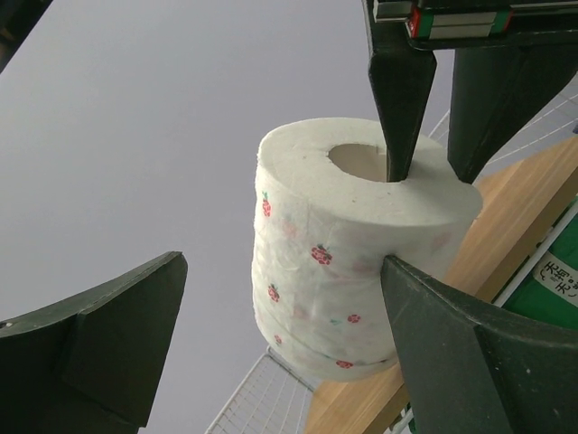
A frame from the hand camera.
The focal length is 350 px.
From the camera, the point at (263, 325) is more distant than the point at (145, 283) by 93 mm.
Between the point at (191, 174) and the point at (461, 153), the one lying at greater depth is the point at (191, 174).
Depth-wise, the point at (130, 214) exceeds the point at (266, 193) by 501 mm.
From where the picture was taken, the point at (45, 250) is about 671 mm away.
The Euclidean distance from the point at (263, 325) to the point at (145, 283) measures 107 mm.
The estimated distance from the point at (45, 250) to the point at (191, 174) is 319 mm.
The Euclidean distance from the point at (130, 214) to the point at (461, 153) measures 629 mm.
